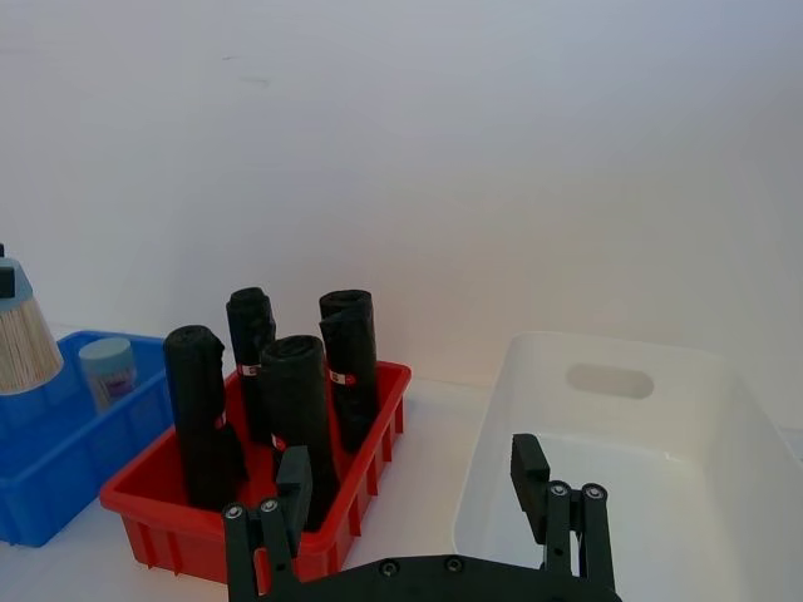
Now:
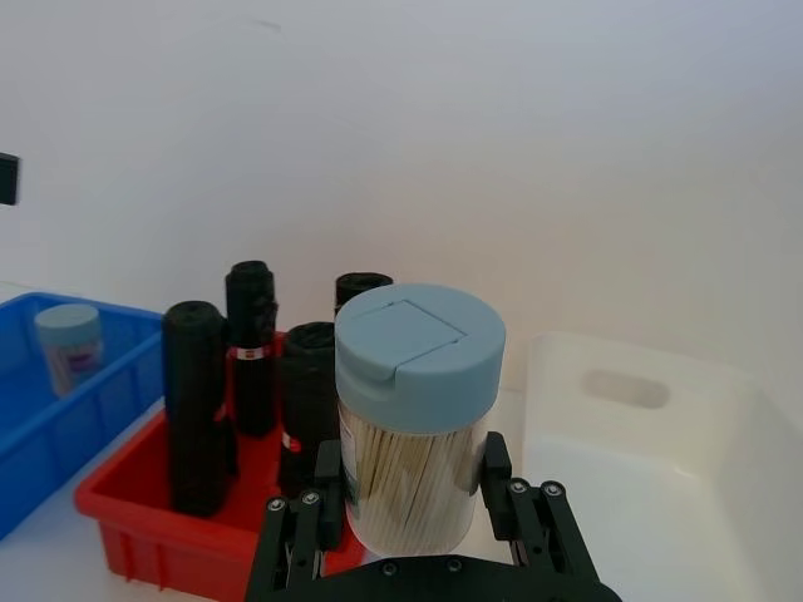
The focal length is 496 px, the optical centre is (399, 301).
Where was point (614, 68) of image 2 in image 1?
[565, 81]
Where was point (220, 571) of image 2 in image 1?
[221, 555]
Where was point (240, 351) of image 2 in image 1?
[244, 368]
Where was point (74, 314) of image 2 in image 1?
[110, 346]
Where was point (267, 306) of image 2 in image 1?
[264, 326]
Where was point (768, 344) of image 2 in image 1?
[757, 328]
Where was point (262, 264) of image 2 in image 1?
[259, 289]
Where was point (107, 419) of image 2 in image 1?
[138, 434]
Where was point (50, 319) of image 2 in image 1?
[90, 351]
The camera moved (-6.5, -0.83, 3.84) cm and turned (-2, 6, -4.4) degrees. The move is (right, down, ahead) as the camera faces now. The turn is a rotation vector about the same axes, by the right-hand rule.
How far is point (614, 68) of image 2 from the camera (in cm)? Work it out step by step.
Same point in image 1: (565, 81)
Lens distortion: small
With the camera's turn undone = (565, 81) rotated by (2, -6, 4.4) degrees = (528, 78)
Shift in x = 528 - 614 = -86 px
Pixels from centre = 528 - 399 = 129 px
Depth = (focal length * move right - pixels from centre * move ahead) / shift = (496 * (-6.5) - 129 * 3.84) / (-86) = (-3224 - 495.36) / (-86) = -3719.36 / (-86) = 43.2 cm
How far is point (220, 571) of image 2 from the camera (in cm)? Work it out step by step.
Same point in image 1: (221, 555)
Lens distortion: small
With the camera's turn undone = (221, 555) rotated by (2, -6, 4.4) degrees = (144, 528)
Shift in x = 144 - 220 = -76 px
Pixels from centre = 144 - 399 = -255 px
Depth = (focal length * move right - pixels from centre * move ahead) / shift = (496 * (-6.5) - (-255) * 3.84) / (-76) = (-3224 - (-979.2)) / (-76) = -2244.8 / (-76) = 29.5 cm
